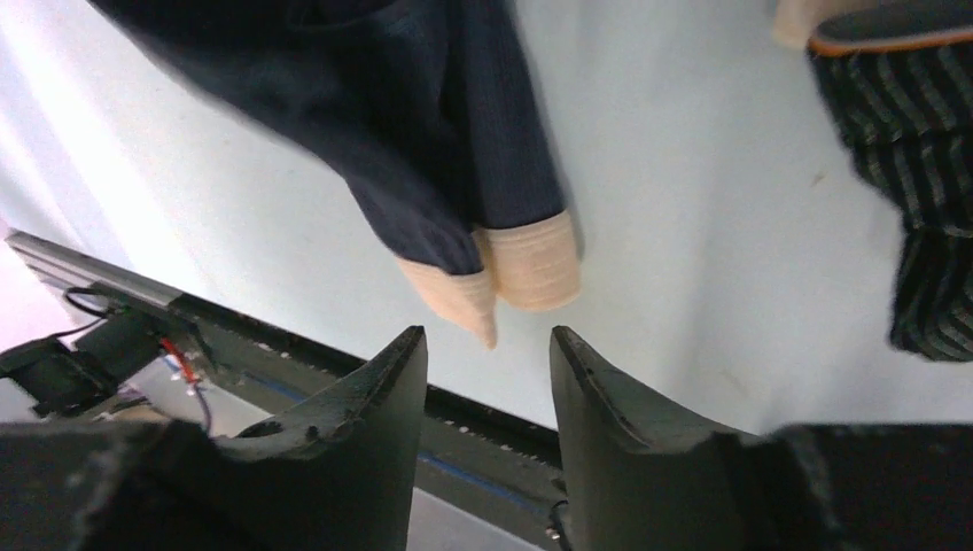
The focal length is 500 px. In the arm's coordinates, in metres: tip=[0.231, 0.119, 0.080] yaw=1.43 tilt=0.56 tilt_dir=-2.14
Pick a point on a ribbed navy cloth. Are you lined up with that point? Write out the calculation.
Ribbed navy cloth: pixel (387, 80)
Going straight down, the gripper lands at: (561, 245)
Offset right in the image ≈ -0.057 m
Offset up in the image ≈ 0.058 m
Image right, in the arm's axes = (cos(yaw), sin(yaw)) = (cos(1.43), sin(1.43)) = (0.140, 0.990)
Image up, in the arm's axes = (-sin(yaw), cos(yaw)) = (-0.990, 0.140)
Move = offset right × image right + offset up × image up = -0.057 × (0.140, 0.990) + 0.058 × (-0.990, 0.140) = (-0.065, -0.048) m
New position = tip + move = (0.231, 0.119) + (-0.065, -0.048) = (0.166, 0.071) m
Length of the move = √((-0.065)² + (-0.048)²) = 0.081 m
Lined up (within 0.02 m)? 0.081 ≥ 0.02, so no
